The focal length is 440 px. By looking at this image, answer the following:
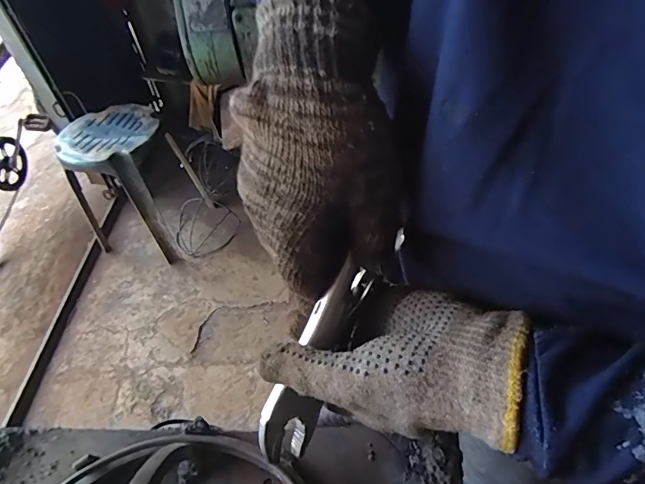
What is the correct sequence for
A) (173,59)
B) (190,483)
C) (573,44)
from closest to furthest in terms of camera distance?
(573,44), (190,483), (173,59)

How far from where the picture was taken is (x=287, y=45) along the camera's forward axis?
0.715ft

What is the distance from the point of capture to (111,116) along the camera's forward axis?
140.1cm

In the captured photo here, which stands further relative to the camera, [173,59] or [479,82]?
[173,59]

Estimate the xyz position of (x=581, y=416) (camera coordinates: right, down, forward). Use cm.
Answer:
(11.8, 8.0, 19.7)

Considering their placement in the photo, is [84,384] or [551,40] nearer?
[551,40]

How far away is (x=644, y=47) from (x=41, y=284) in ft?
5.866

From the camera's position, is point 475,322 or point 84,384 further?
point 84,384

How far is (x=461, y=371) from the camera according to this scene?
21.7 cm

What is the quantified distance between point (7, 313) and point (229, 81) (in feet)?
3.519

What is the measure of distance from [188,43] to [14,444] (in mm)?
987

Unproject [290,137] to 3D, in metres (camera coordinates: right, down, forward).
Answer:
(-0.016, -0.053, 0.221)

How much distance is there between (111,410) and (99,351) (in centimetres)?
20.3

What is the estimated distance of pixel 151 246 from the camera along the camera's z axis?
5.335 ft

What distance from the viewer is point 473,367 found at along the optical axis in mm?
216

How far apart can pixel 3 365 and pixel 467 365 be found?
62.32 inches

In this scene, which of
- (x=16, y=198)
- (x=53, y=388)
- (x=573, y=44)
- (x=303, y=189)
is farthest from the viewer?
(x=16, y=198)

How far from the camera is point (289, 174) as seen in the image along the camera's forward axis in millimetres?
225

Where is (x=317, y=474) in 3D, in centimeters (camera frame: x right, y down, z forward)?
(-0.3, 15.7, 29.7)

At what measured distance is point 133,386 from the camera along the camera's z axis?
126.1 cm

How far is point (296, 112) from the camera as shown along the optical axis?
21.8cm

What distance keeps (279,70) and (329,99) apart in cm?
3.2

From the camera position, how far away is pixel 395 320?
27.7 cm
